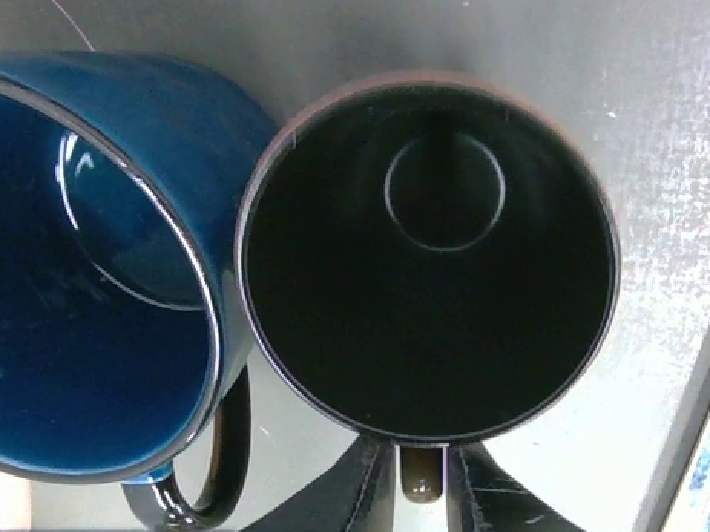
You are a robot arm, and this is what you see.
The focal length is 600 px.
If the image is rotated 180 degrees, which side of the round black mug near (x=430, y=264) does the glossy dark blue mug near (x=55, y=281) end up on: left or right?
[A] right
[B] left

A

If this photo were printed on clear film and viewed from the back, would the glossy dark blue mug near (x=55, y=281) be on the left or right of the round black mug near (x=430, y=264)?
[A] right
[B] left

A

